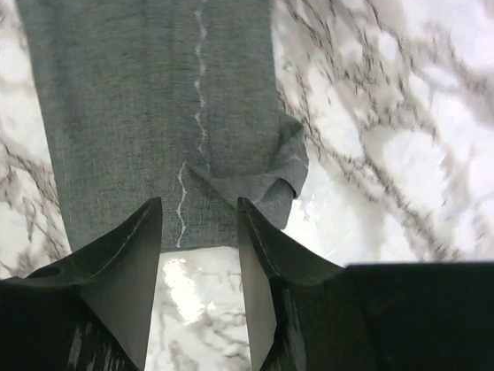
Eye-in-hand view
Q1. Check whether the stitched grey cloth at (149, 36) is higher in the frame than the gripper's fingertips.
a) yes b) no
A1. a) yes

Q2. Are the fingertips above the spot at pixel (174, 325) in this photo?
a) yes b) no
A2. a) yes

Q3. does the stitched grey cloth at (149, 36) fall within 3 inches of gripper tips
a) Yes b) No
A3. b) No

